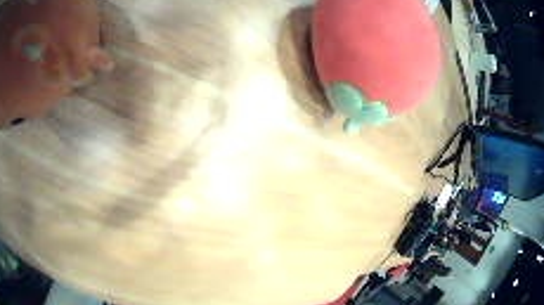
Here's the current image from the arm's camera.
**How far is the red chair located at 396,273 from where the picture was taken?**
54.9 inches

